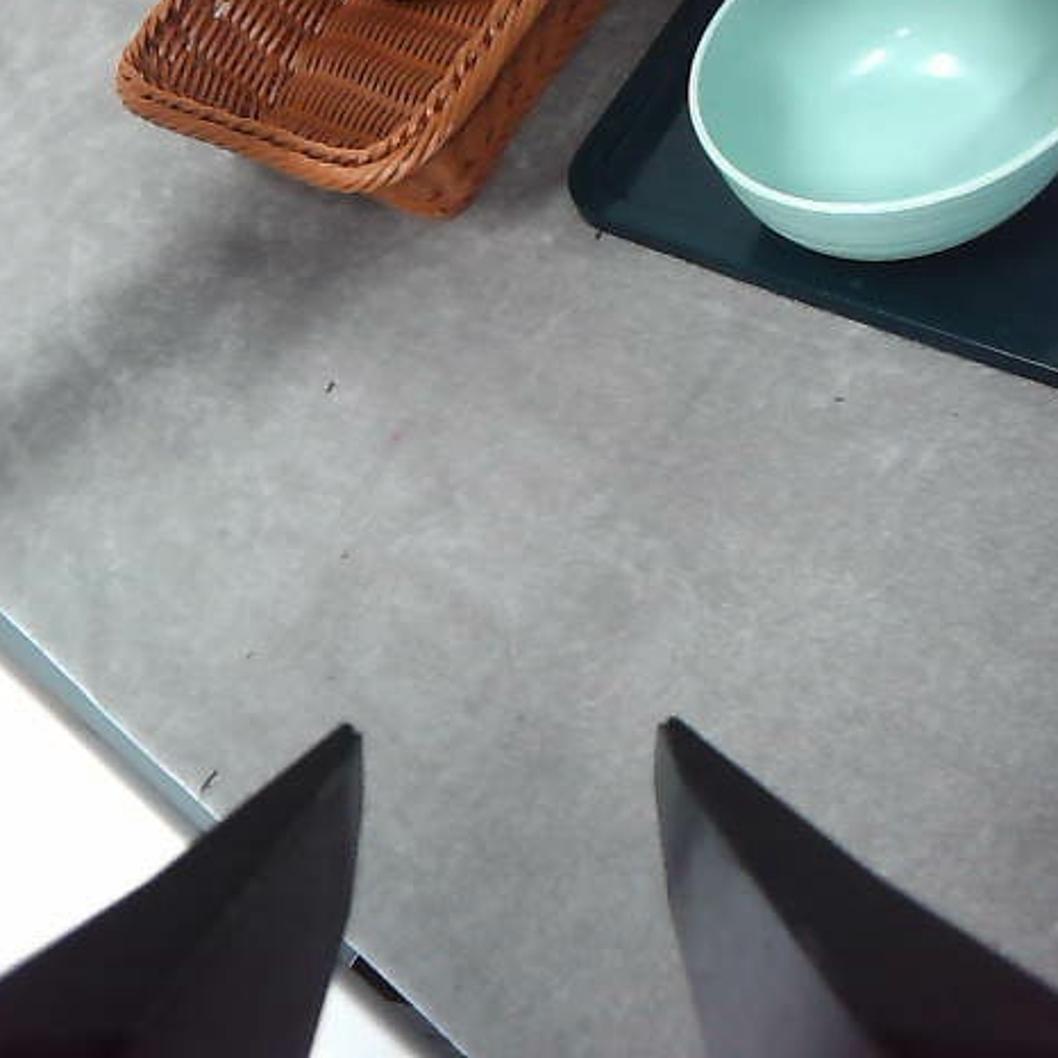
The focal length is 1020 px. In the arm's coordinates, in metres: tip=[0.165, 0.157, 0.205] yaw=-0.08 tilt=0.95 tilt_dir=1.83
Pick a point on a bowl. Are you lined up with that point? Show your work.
Bowl: pixel (907, 105)
Spot straight below the gripper: (799, 935)
Error right in the picture ≈ 0.073 m
Error up in the picture ≈ 0.263 m
Picture right, in the arm's axes = (cos(yaw), sin(yaw)) = (cos(-0.08), sin(-0.08)) = (0.997, -0.080)
Picture up, in the arm's axes = (-sin(yaw), cos(yaw)) = (0.080, 0.997)
Move = error right × picture right + error up × picture up = 0.073 × (0.997, -0.080) + 0.263 × (0.080, 0.997) = (0.094, 0.256) m
New position = tip + move = (0.165, 0.157) + (0.094, 0.256) = (0.259, 0.413) m
Distance to move = √(0.094² + 0.256²) = 0.273 m
Lined up (within 0.02 m)? 0.273 ≥ 0.02, so no
